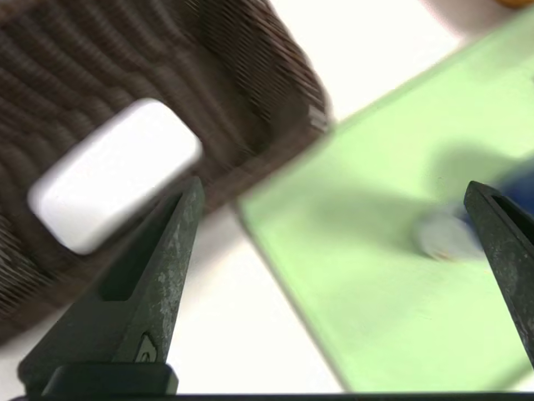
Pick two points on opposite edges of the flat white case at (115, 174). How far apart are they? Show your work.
Actual size ≈ 13.2 cm
Edges: (49, 229), (180, 120)
Size in pixels = √((180 - 49)² + (229 - 120)²) = 170 px
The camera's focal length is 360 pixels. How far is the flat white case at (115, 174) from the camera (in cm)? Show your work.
Depth = focal length · actual size / size in pixels = 360 · 13.2 / 170 = 28.0 cm
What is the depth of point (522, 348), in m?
0.307
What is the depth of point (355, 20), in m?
0.361
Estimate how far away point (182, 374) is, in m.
0.299
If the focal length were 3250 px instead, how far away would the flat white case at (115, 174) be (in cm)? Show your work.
Depth = focal length · actual size / size in pixels = 3250 · 13.2 / 170 = 252.4 cm
